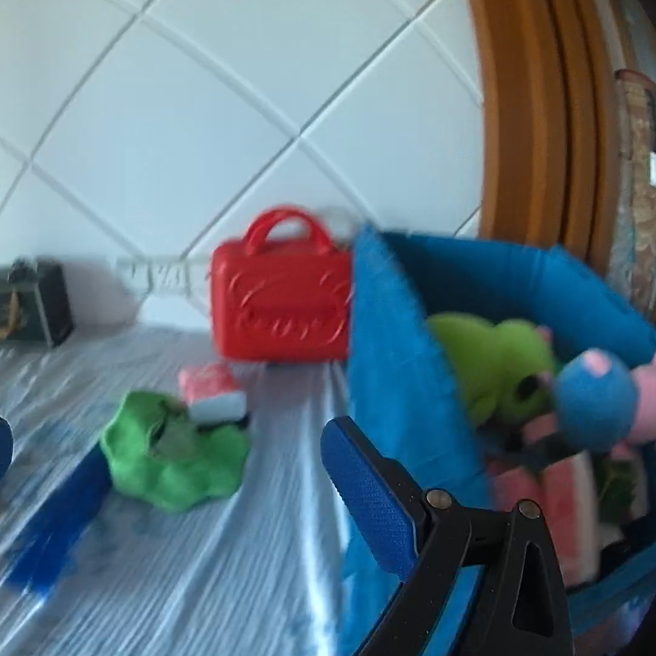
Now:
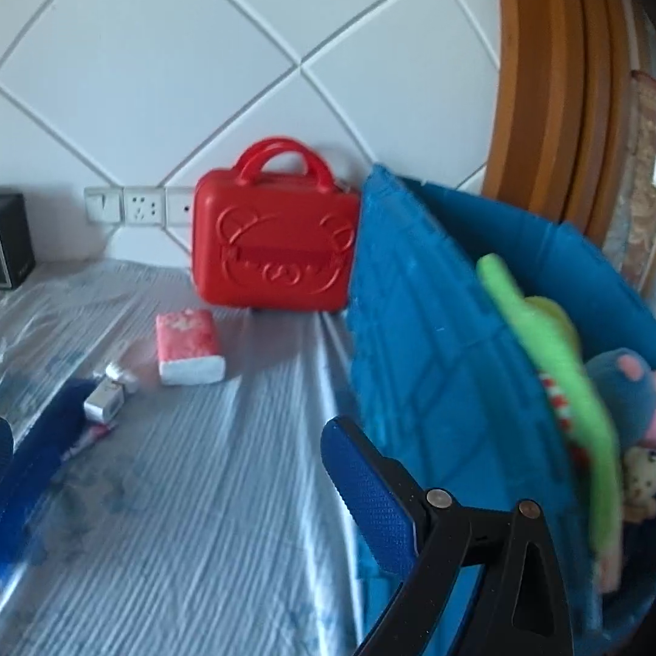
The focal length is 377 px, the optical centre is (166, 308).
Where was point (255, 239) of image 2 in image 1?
[265, 300]
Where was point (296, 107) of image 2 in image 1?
[298, 176]
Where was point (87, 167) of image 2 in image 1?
[118, 241]
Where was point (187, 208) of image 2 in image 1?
[207, 276]
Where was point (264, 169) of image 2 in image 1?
[270, 236]
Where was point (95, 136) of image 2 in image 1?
[124, 213]
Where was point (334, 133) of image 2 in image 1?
[334, 197]
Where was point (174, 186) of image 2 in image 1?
[196, 257]
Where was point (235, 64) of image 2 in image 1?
[242, 141]
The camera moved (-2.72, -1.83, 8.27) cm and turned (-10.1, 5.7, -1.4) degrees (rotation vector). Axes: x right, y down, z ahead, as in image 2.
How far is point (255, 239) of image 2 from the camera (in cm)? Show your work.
In image 1: (265, 300)
Lens distortion: small
Without the rotation = (265, 300) rotated by (10.1, -5.7, 1.4) degrees = (228, 235)
Disparity in x = 228 - 255 = -27 px
Pixels from centre = 228 - 166 = 62 px
Depth = (focal length * move right - pixels from centre * move ahead) / disparity = (377 * (-2.72) - 62 * 8.27) / (-27) = (-1025.44 - 512.74) / (-27) = -1538.18 / (-27) = 57.0 cm
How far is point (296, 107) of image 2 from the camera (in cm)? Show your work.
In image 1: (298, 176)
Lens distortion: too large to triangulate
Depth by eye ≈ 59.2 cm
